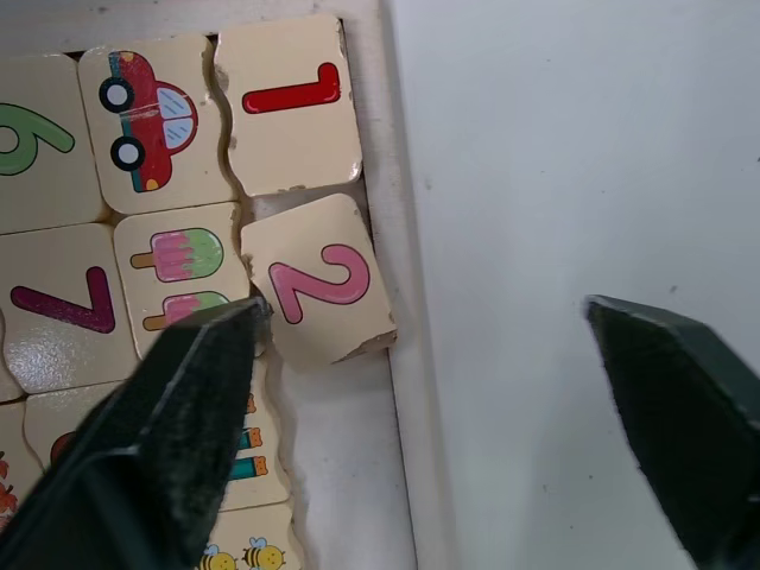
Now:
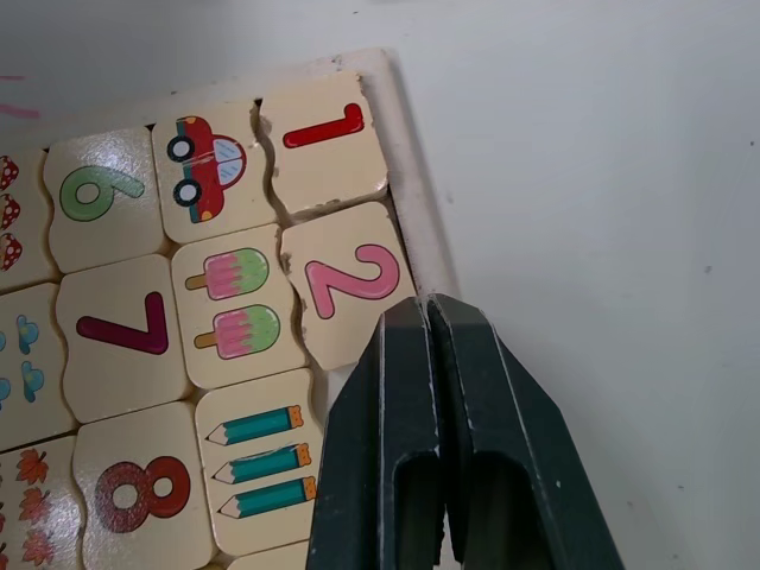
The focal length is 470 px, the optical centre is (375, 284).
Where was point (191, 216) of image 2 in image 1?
[134, 184]
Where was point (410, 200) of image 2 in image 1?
[384, 187]
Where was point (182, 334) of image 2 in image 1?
[129, 314]
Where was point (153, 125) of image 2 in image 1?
[80, 54]
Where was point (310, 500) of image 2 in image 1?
[261, 475]
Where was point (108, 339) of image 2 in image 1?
[49, 312]
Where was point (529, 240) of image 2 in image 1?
[502, 246]
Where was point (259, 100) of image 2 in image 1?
[214, 36]
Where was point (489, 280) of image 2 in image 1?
[455, 284]
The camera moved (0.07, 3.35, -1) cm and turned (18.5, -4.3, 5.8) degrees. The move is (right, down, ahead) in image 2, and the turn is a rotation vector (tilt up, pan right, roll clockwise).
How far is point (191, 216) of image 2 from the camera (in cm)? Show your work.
Match in image 1: (134, 184)
Lens distortion: small
With the camera's turn undone = (134, 184) rotated by (-18.5, 4.3, -5.8) degrees = (178, 360)
Shift in y = 360 - 216 = 144 px
Pixels from centre = 360 - 284 = 76 px
Depth = (focal length * move down - pixels from centre * move ahead) / shift = (470 * 3.35 - 76 * (-1)) / 144 = (1574.5 - (-76)) / 144 = 1650.5 / 144 = 11.5 cm
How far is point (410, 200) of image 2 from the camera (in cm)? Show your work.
Match in image 1: (384, 187)
Lens distortion: small
With the camera's turn undone = (384, 187) rotated by (-18.5, 4.3, -5.8) degrees = (417, 338)
Shift in y = 338 - 200 = 138 px
Pixels from centre = 338 - 284 = 54 px
Depth = (focal length * move down - pixels from centre * move ahead) / shift = (470 * 3.35 - 54 * (-1)) / 138 = (1574.5 - (-54)) / 138 = 1628.5 / 138 = 11.8 cm
